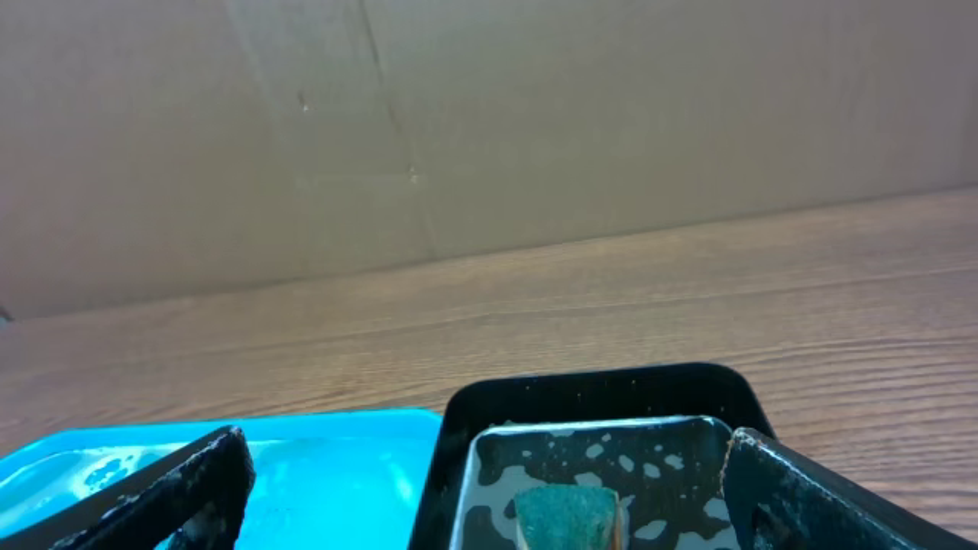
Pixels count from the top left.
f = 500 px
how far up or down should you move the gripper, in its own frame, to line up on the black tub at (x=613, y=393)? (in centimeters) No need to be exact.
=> down 14
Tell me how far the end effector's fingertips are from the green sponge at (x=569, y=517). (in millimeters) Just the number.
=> 177
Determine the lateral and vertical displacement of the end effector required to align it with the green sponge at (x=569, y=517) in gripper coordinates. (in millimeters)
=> right 41; down 140
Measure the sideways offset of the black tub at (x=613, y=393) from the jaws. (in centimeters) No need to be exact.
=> right 8
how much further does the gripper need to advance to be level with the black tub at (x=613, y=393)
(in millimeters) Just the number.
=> 194
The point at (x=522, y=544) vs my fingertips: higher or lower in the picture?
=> lower
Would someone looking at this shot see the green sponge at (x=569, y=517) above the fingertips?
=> no
